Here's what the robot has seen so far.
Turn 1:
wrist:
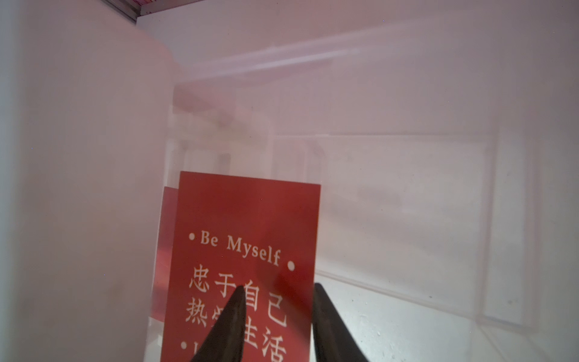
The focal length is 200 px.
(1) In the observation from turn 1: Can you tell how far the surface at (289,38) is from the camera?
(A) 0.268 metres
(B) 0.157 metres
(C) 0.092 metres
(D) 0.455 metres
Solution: A
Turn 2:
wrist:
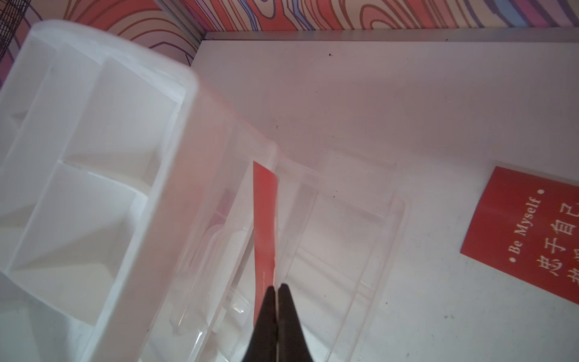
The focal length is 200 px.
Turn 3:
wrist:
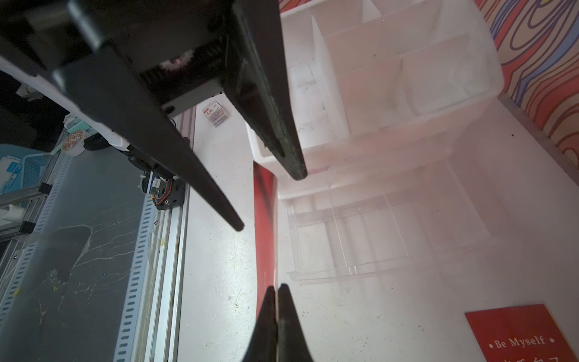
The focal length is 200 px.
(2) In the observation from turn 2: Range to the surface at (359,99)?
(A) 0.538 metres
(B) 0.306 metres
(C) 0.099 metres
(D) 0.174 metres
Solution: B
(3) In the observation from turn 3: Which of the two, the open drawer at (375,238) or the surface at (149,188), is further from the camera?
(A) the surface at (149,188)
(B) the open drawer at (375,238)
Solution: A
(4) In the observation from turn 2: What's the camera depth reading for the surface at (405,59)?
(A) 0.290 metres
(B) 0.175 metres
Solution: A
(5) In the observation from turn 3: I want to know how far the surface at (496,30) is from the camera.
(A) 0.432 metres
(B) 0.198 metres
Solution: A
